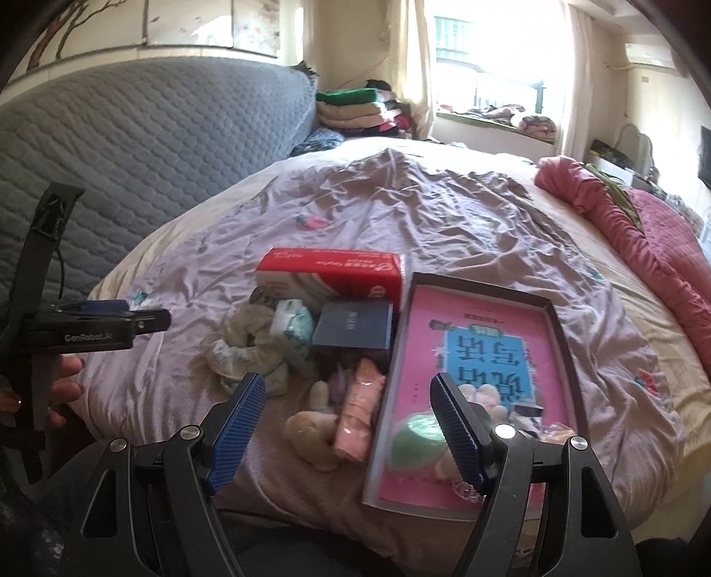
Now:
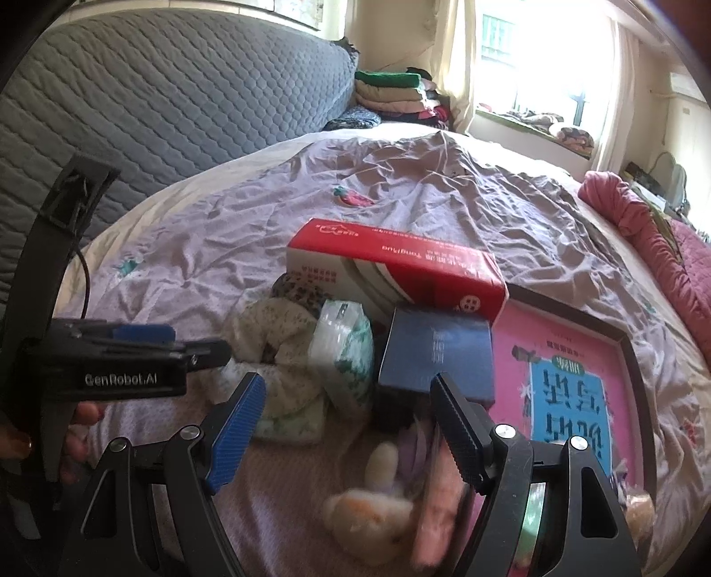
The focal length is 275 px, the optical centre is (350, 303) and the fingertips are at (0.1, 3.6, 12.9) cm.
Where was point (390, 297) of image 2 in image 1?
[323, 293]
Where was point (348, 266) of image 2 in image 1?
[295, 278]
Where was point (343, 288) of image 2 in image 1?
[293, 292]
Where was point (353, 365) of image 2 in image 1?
[295, 334]
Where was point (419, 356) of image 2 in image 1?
[338, 327]
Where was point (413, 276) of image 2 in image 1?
[335, 278]
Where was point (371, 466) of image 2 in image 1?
[312, 396]
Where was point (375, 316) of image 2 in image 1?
[315, 306]
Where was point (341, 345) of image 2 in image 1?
[287, 323]
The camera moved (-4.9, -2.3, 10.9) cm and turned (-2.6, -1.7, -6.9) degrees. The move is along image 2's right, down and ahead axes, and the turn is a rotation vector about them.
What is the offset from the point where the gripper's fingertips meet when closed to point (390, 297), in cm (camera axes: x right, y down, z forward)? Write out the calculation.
Same point in image 1: (323, 293)
Lens distortion: small
Corrected for the turn = (323, 293) rotated by (2.6, 1.7, 6.9) degrees = (333, 278)
Parallax in x = 333 - 390 = -57 px
Pixels from centre = 333 - 350 = -17 px
Depth = (focal length * move right - pixels from centre * move ahead) / parallax = (275 * (-4.9) - (-17) * 10.9) / (-57) = (-1347.5 - (-185.3)) / (-57) = -1162.2 / (-57) = 20.4 cm
Right of the camera = (x - centre x) * depth / focal length = (390 - 350) * 20.4 / 275 = 3.0 cm
Down from the camera = (y - centre y) * depth / focal length = (297 - 303) * 20.4 / 275 = -0.4 cm
From the fingertips = (right, down, depth) - fingertips = (3.0, -0.4, 20.4) - (0.1, 3.6, 12.9) = (2.9, -4.0, 7.5) cm
Between the fingers? no
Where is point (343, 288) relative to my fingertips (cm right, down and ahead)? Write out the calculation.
Same point in image 1: (293, 292)
Lens distortion: small
Corrected for the turn = (293, 292) rotated by (2.6, 1.7, 6.9) degrees = (304, 273)
Parallax in x = 304 - 343 = -39 px
Pixels from centre = 304 - 350 = -46 px
Depth = (focal length * move right - pixels from centre * move ahead) / parallax = (275 * (-4.9) - (-46) * 10.9) / (-39) = (-1347.5 - (-501.4)) / (-39) = -846.1 / (-39) = 21.7 cm
Right of the camera = (x - centre x) * depth / focal length = (343 - 350) * 21.7 / 275 = -0.6 cm
Down from the camera = (y - centre y) * depth / focal length = (288 - 303) * 21.7 / 275 = -1.2 cm
From the fingertips = (right, down, depth) - fingertips = (-0.6, -1.2, 21.7) - (0.1, 3.6, 12.9) = (-0.7, -4.8, 8.8) cm
Between the fingers? no
